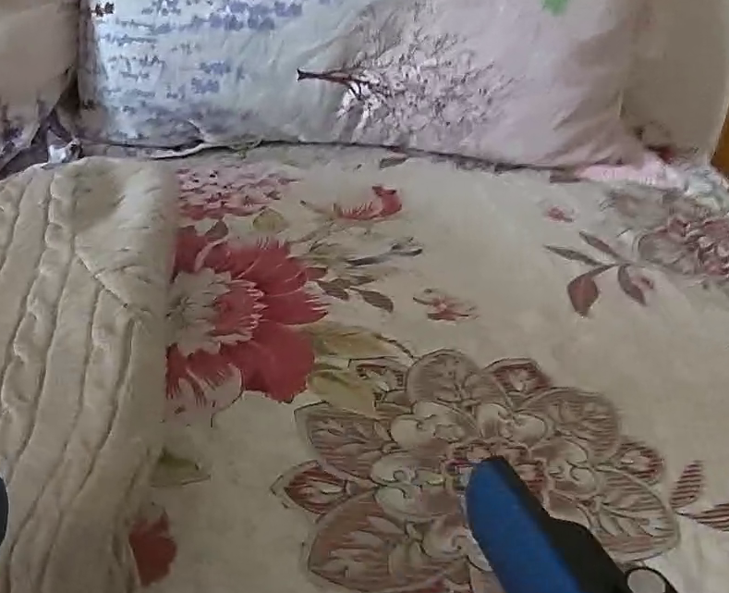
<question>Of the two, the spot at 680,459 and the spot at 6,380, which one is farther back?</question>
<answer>the spot at 680,459</answer>
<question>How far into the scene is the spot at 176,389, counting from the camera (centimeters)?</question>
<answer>~20.4 cm</answer>
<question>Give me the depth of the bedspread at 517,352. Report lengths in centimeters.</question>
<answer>~25.5 cm</answer>
